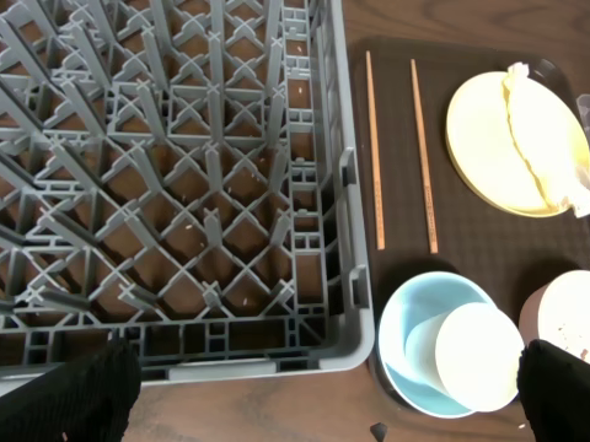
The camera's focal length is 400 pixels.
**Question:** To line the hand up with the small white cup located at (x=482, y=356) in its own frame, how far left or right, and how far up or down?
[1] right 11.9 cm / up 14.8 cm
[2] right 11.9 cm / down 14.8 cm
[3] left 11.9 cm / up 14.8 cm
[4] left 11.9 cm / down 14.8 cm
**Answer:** 2

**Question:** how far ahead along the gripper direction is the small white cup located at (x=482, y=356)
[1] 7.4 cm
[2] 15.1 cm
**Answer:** 2

